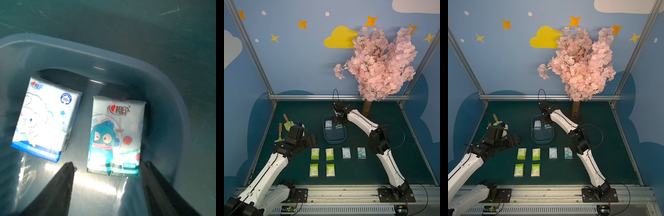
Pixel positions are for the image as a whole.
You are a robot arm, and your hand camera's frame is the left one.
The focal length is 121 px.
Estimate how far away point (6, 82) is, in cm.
10.6
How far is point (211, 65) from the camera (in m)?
0.144
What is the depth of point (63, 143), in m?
0.123
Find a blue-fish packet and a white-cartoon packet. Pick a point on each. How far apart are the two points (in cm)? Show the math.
Blue-fish packet: at (116, 136), depth ≈ 11.7 cm
White-cartoon packet: at (46, 119), depth ≈ 12.0 cm
Difference across the image ≈ 7.1 cm
Depth difference = 12.0 − 11.7 = 0.3 cm
Distance = √(difference across the image² + depth difference²) = √(7.1² + 0.3²) = 7.1 cm
